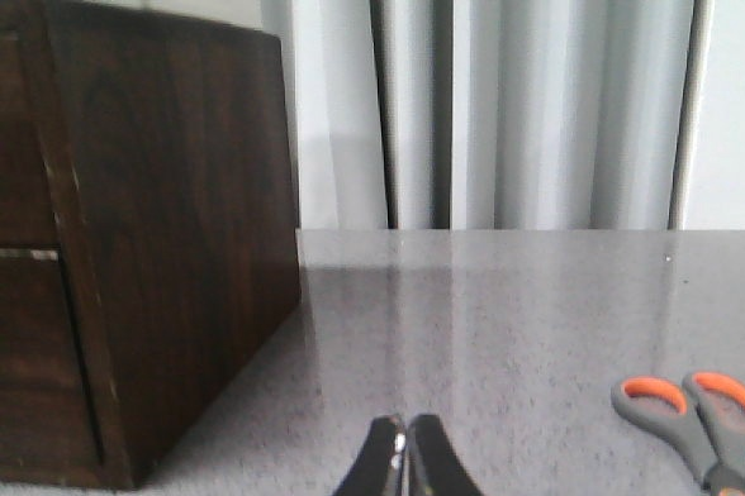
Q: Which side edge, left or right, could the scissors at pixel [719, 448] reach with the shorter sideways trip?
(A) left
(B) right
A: B
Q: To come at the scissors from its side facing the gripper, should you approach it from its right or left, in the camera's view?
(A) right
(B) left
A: B
